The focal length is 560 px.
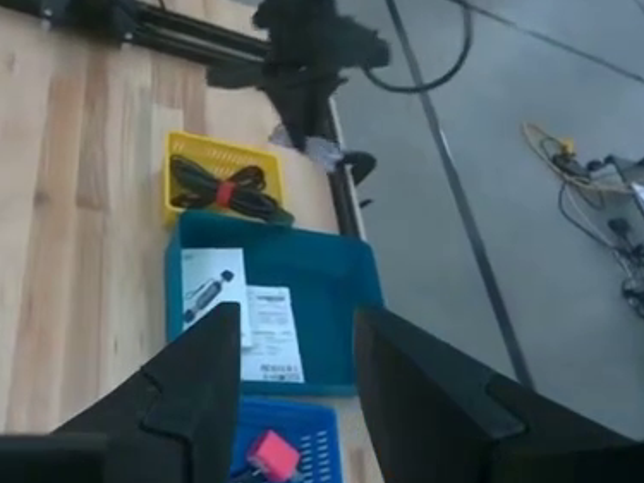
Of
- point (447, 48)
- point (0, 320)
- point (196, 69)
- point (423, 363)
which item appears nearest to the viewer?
point (423, 363)

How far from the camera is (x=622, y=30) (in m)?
4.953

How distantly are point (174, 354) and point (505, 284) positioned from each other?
2.555 metres

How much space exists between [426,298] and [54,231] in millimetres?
1785

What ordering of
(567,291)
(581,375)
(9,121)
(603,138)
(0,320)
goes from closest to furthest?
(0,320) < (9,121) < (581,375) < (567,291) < (603,138)

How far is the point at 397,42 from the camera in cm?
314.0

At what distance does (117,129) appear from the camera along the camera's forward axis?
672mm

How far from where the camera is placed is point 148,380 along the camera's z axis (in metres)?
0.070

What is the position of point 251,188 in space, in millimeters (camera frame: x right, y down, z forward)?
(-83, -62, 647)

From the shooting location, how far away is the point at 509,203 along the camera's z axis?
2854mm

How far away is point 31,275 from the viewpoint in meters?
0.524

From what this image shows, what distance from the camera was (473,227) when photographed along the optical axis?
8.543 feet

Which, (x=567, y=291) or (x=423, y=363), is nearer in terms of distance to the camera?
(x=423, y=363)

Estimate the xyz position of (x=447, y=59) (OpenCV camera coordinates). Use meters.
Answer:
(0.705, -1.044, 3.293)

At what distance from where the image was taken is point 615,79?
440.0cm

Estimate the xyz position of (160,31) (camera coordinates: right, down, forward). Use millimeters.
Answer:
(-234, -305, 781)

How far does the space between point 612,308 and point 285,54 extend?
2766mm

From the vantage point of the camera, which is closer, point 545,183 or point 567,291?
point 567,291

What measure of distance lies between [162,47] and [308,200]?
1.008 ft

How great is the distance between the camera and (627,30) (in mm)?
5003

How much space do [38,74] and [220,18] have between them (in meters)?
0.330

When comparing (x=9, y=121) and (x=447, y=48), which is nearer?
(x=9, y=121)

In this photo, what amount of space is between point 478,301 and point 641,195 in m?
1.469
